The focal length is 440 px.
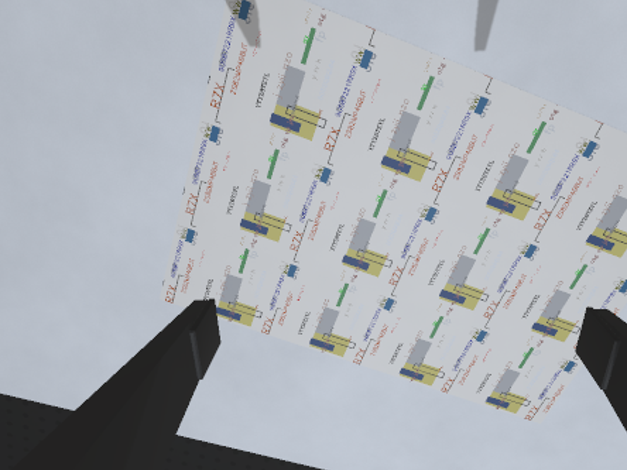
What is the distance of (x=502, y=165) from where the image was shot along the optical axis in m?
0.254

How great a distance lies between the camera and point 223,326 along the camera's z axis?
32.2cm

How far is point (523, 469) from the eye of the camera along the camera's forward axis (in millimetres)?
339

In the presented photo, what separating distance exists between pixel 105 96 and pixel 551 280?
297 millimetres

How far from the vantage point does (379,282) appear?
29.3 cm

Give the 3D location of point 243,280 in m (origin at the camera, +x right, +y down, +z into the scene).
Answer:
(-0.046, 0.031, 0.305)

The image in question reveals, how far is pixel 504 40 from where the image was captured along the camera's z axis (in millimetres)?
231

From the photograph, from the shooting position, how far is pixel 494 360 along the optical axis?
0.999 ft

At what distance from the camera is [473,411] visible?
0.323 m

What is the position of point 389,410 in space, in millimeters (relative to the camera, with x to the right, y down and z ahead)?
(58, 134, 332)

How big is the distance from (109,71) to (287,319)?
0.187 meters

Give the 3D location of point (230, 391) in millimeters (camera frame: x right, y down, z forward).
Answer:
(-62, 120, 343)

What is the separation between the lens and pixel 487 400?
0.318m

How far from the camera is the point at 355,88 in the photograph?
0.250m
